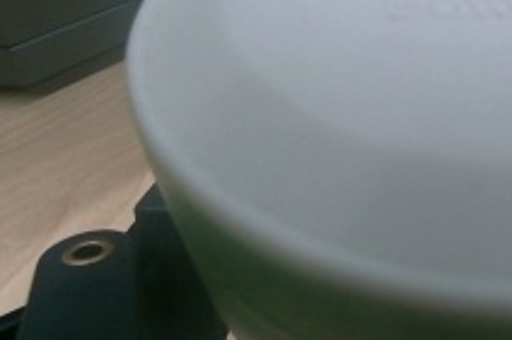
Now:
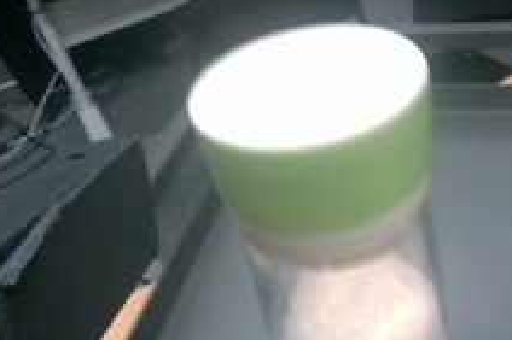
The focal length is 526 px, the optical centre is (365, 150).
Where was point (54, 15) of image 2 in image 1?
out of view
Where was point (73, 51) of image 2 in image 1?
out of view
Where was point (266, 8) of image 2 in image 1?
out of view
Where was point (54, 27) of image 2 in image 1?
out of view
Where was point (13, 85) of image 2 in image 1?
out of view
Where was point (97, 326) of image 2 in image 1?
on the gripper
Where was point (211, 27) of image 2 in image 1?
out of view
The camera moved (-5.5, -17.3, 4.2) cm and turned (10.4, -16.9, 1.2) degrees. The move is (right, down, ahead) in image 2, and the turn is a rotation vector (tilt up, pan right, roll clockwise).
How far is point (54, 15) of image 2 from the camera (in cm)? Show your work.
In image 1: out of view, so can't triangulate
Depth by eye: about 195.5 cm
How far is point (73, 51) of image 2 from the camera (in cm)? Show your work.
In image 1: out of view, so can't triangulate
Depth by eye: about 214.3 cm
